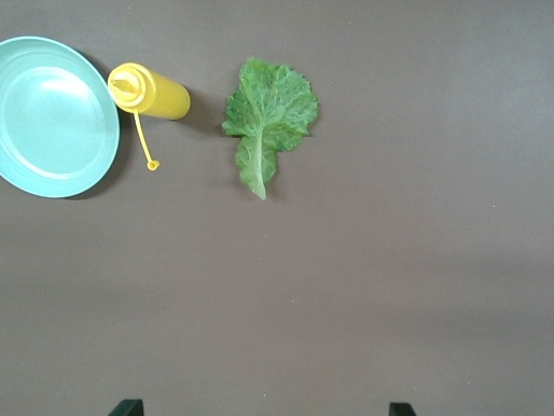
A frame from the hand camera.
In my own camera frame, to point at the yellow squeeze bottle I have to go up.
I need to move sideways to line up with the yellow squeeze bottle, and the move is 14.2cm to the left.
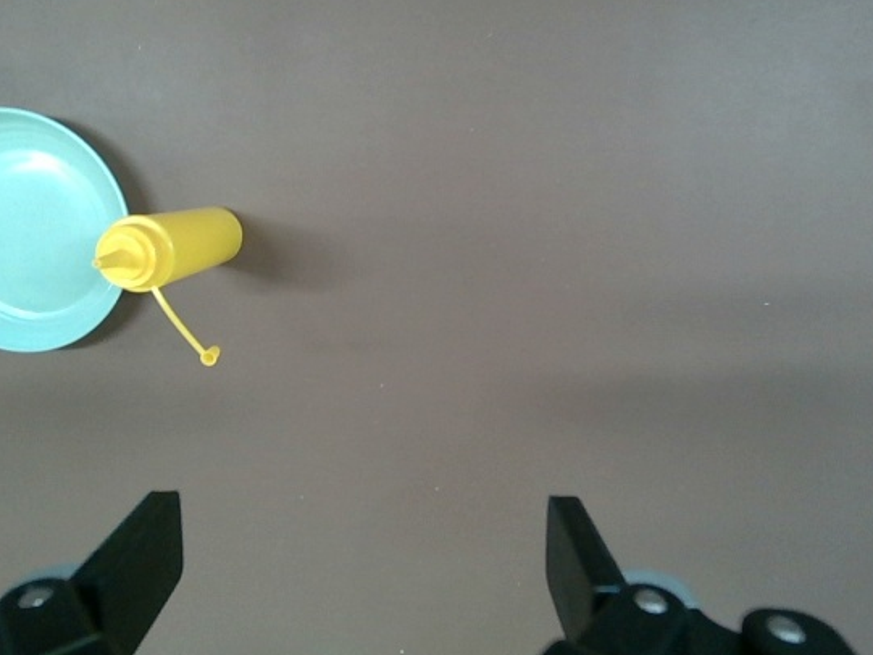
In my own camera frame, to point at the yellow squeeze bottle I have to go up.
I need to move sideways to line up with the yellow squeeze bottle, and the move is 14.6cm to the left.
